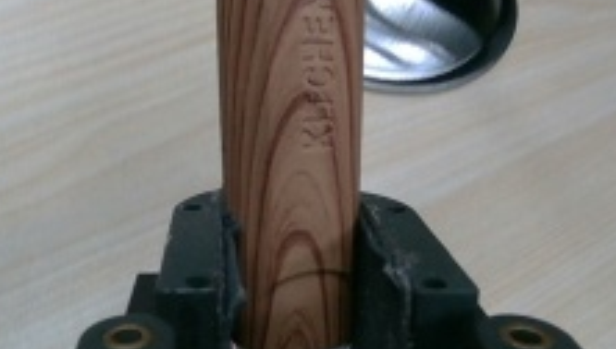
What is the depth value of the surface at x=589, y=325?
24.4 cm

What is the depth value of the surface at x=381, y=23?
28.8 cm

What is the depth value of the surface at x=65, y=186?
21.3 cm

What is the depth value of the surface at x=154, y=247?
21.2 cm

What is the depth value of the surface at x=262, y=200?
9.4 cm

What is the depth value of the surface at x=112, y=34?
24.8 cm

